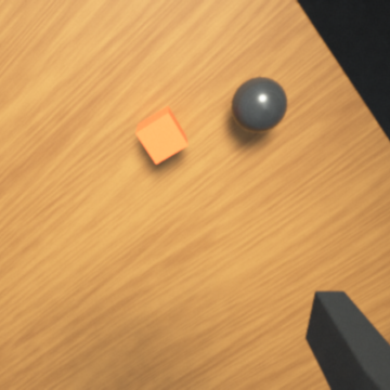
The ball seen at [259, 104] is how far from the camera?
Maybe 36.1 centimetres.
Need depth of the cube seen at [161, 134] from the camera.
Somewhere near 38.1 centimetres.
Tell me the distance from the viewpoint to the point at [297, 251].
Maybe 50.1 centimetres.
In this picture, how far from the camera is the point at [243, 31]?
The camera is 38.5 centimetres from the point at [243, 31].
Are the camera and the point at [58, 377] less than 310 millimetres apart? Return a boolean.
False
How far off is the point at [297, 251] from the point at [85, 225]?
It's about 28.1 centimetres.
